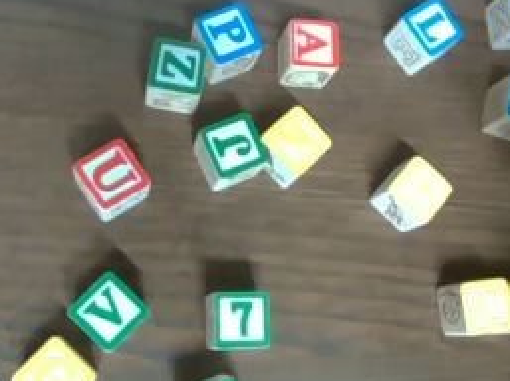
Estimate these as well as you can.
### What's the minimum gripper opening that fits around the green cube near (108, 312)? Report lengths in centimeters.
3.0

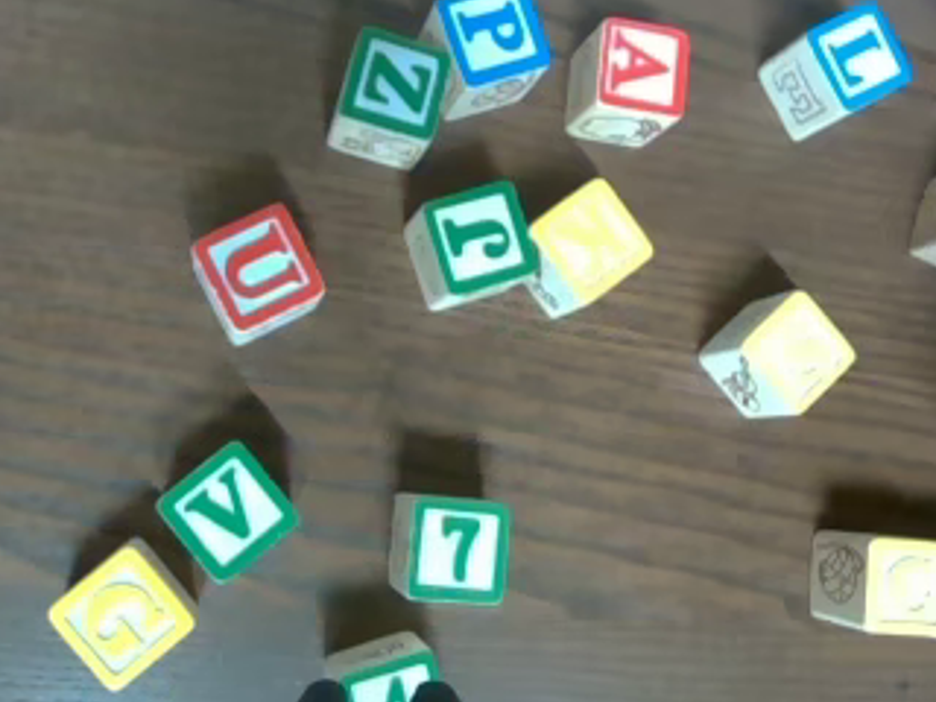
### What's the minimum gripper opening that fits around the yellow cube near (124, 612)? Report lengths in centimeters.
3.3

